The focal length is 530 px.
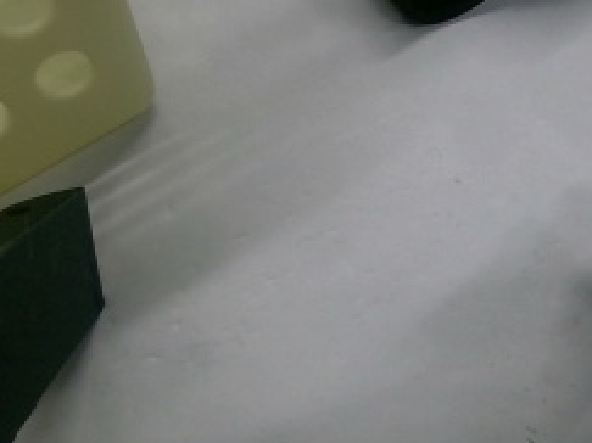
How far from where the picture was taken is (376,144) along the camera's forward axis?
0.109 metres

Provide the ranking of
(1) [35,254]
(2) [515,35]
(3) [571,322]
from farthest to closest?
(2) [515,35] → (3) [571,322] → (1) [35,254]

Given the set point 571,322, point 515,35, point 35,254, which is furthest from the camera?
point 515,35

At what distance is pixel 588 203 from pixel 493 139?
23 millimetres

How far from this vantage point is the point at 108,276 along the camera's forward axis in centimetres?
9.9

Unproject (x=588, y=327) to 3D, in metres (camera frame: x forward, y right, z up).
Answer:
(0.092, 0.053, -0.019)

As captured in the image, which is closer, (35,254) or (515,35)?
(35,254)

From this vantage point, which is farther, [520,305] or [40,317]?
[520,305]

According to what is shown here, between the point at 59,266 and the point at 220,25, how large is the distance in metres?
0.071

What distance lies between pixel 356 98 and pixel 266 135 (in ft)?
0.070

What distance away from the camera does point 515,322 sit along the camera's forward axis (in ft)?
0.305

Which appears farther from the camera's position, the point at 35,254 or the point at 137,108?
the point at 137,108

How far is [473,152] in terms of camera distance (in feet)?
0.354

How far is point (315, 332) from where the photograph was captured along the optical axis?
0.093m

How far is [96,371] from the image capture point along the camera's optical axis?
9.2cm

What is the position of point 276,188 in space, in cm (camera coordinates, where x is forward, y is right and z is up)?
(10.5, -0.4, 0.7)

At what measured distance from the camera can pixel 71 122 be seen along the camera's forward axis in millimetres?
99

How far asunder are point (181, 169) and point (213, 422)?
0.049 meters

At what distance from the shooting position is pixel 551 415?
0.284ft

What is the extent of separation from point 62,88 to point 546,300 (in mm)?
93

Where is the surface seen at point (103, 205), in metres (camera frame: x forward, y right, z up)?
(0.105, -0.037, 0.003)

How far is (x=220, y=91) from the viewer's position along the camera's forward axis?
11.5 centimetres

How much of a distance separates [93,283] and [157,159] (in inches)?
1.16
